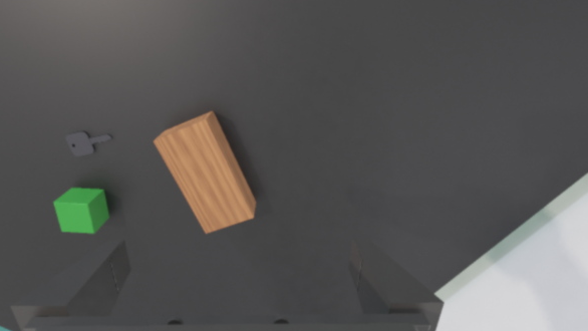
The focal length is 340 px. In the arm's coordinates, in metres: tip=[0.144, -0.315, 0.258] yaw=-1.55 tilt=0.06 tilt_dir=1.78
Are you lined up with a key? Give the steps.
Key: at (84, 142)
Where the gripper would land: (265, 124)
Gap right in the picture ≈ -0.207 m
Gap up in the picture ≈ -0.023 m
Picture right, in the arm's axes = (cos(yaw), sin(yaw)) = (cos(-1.55), sin(-1.55)) = (0.021, -1.000)
Picture up, in the arm's axes = (-sin(yaw), cos(yaw)) = (1.000, 0.021)
Move = gap right × picture right + gap up × picture up = -0.207 × (0.021, -1.000) + (-0.023) × (1.000, 0.021) = (-0.027, 0.207) m
Goal = tip + move = (0.144, -0.315) + (-0.027, 0.207) = (0.117, -0.108) m
Length of the move = √((-0.027)² + 0.207²) = 0.209 m
Lined up (within 0.02 m)? 0.209 ≥ 0.02, so no
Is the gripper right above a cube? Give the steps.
Cube: at (81, 210)
Where the gripper would land: (265, 124)
Gap right in the picture ≈ -0.208 m
Gap up in the picture ≈ -0.092 m
Picture right, in the arm's axes = (cos(yaw), sin(yaw)) = (cos(-1.55), sin(-1.55)) = (0.021, -1.000)
Picture up, in the arm's axes = (-sin(yaw), cos(yaw)) = (1.000, 0.021)
Move = gap right × picture right + gap up × picture up = -0.208 × (0.021, -1.000) + (-0.092) × (1.000, 0.021) = (-0.096, 0.206) m
Goal = tip + move = (0.144, -0.315) + (-0.096, 0.206) = (0.048, -0.109) m
Length of the move = √((-0.096)² + 0.206²) = 0.227 m
Lined up (within 0.02 m)? 0.227 ≥ 0.02, so no
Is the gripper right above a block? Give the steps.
Block: at (207, 173)
Where the gripper would land: (265, 124)
Gap right in the picture ≈ -0.060 m
Gap up in the picture ≈ -0.043 m
Picture right, in the arm's axes = (cos(yaw), sin(yaw)) = (cos(-1.55), sin(-1.55)) = (0.021, -1.000)
Picture up, in the arm's axes = (-sin(yaw), cos(yaw)) = (1.000, 0.021)
Move = gap right × picture right + gap up × picture up = -0.060 × (0.021, -1.000) + (-0.043) × (1.000, 0.021) = (-0.044, 0.059) m
Goal = tip + move = (0.144, -0.315) + (-0.044, 0.059) = (0.100, -0.256) m
Length of the move = √((-0.044)² + 0.059²) = 0.074 m
Lined up (within 0.02 m)? 0.074 ≥ 0.02, so no
